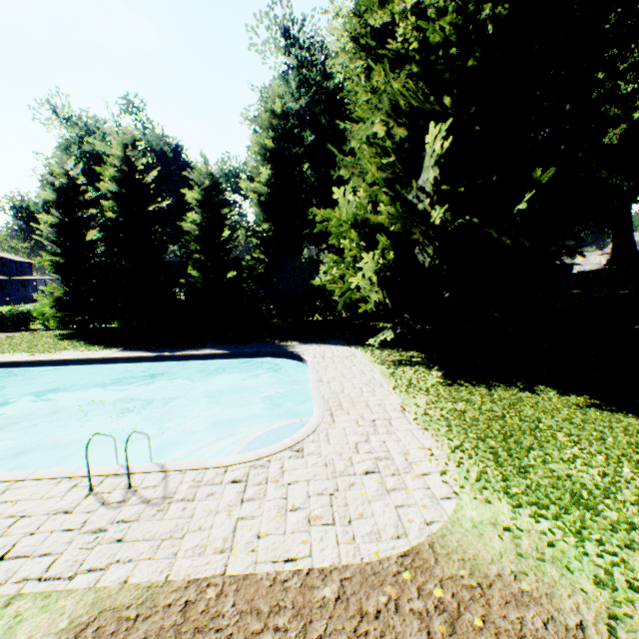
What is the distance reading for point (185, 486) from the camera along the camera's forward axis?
5.82m

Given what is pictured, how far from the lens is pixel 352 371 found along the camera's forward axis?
12.4 meters

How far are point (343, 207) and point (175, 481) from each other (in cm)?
1245

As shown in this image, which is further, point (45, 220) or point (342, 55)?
point (45, 220)

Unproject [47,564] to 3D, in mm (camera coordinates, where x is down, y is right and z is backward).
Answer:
(3288, -3649, -4285)

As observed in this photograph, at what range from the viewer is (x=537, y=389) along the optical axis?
10.0m

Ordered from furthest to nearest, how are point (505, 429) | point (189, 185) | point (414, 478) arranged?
point (189, 185)
point (505, 429)
point (414, 478)

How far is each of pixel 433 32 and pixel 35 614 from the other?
17.2m

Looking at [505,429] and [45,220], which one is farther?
[45,220]

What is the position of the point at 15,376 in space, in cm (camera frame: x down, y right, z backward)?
(280, -1482, -1557)

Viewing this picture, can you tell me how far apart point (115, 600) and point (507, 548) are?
5.03m

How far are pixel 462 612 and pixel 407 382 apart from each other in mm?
7559

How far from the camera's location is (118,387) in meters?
16.0

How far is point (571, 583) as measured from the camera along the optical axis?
3.86m

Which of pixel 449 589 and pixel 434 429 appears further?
pixel 434 429

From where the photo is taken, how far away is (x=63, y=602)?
383 centimetres

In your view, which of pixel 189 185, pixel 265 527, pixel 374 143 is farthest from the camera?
pixel 189 185

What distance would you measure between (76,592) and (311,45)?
3328 centimetres

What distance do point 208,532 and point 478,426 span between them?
623 cm

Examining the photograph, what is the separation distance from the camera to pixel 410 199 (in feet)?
41.7

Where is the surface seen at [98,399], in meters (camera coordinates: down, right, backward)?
(4.03, -11.07, -16.00)

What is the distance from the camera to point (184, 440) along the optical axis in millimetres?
11812

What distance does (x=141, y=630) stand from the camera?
3459 mm
